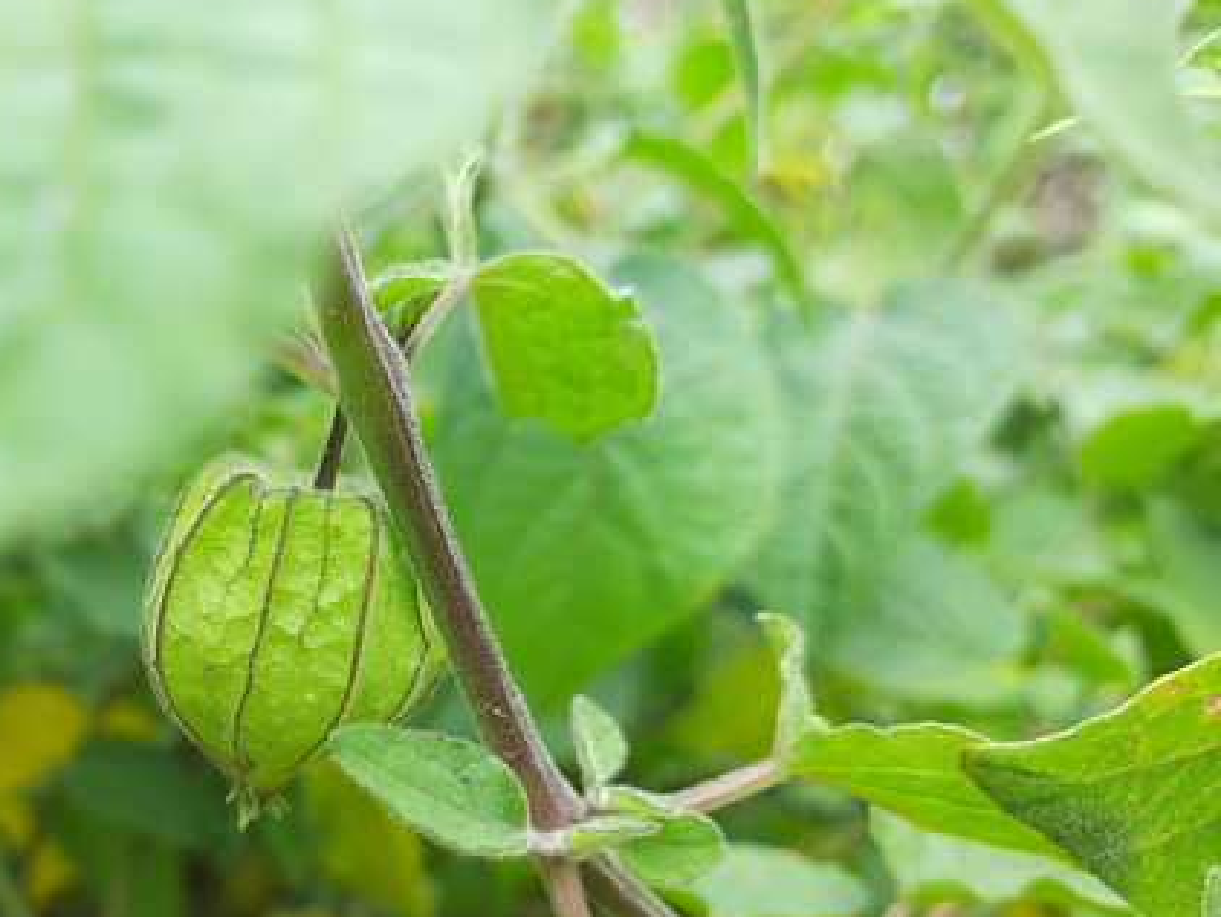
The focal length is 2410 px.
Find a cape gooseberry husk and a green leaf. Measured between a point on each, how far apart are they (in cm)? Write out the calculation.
Cape gooseberry husk: pixel (282, 620), depth ≈ 26.2 cm
Green leaf: pixel (611, 496), depth ≈ 36.5 cm
Difference in the image plane ≈ 5.3 cm
Depth difference = 36.5 − 26.2 = 10.3 cm
Straight-line distance = √(difference in the image plane² + depth difference²) = √(5.3² + 10.3²) = 11.6 cm
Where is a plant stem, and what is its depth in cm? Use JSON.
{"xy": [481, 655], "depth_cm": 25.3}
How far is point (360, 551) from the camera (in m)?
0.264
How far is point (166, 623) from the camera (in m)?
0.266
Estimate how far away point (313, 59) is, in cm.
17.1
